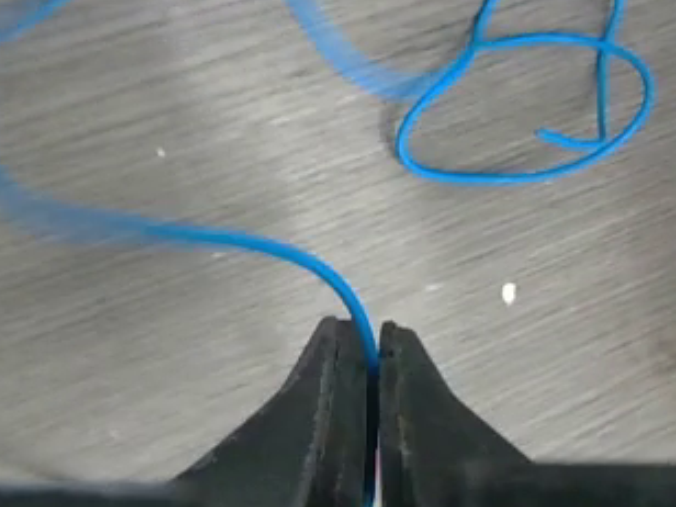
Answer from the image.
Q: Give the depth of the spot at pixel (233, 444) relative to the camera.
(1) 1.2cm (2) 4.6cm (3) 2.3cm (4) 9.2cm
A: (4)
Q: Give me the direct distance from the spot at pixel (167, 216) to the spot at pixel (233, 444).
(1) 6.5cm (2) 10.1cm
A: (2)
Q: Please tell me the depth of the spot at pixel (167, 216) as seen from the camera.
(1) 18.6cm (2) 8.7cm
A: (1)
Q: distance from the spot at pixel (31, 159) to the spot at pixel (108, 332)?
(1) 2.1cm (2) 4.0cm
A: (2)
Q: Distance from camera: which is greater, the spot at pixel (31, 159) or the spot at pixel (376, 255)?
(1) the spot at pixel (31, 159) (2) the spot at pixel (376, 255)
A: (2)
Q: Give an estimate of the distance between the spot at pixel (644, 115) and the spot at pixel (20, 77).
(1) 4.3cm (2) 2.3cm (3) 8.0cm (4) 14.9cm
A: (4)
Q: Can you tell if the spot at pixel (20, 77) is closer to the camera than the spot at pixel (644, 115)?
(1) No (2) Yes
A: (2)
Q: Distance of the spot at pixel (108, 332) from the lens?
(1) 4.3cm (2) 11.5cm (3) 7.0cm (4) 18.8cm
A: (4)
